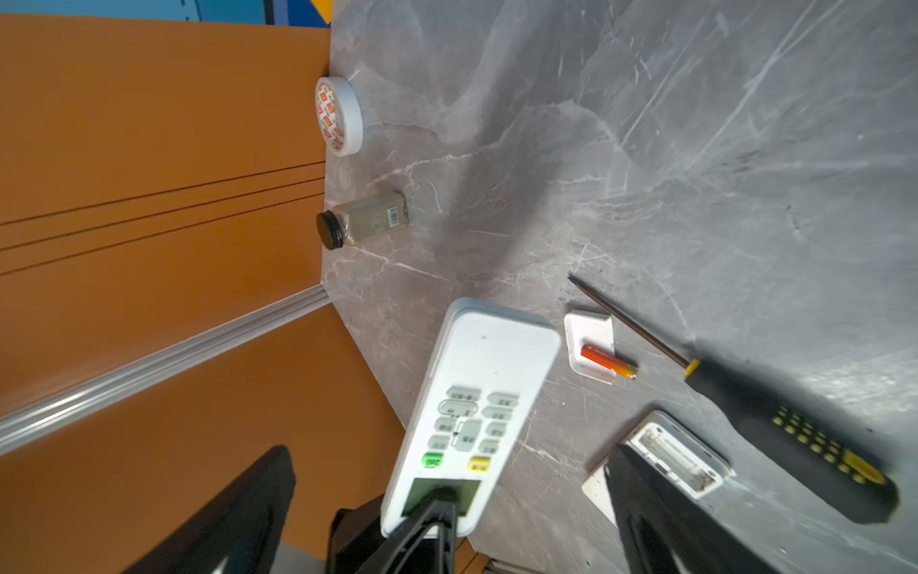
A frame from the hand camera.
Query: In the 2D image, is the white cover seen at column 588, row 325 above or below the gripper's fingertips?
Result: above
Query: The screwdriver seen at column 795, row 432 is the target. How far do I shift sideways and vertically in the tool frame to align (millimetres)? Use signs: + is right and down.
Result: [+189, +60]
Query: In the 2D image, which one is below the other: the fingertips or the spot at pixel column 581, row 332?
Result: the fingertips
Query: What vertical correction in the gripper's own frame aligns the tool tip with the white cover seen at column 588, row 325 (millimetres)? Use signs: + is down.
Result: +66
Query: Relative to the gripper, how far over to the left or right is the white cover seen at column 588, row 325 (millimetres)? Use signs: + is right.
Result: +119
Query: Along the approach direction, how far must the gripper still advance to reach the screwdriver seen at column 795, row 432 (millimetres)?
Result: 57
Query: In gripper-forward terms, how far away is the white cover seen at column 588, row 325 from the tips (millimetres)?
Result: 160
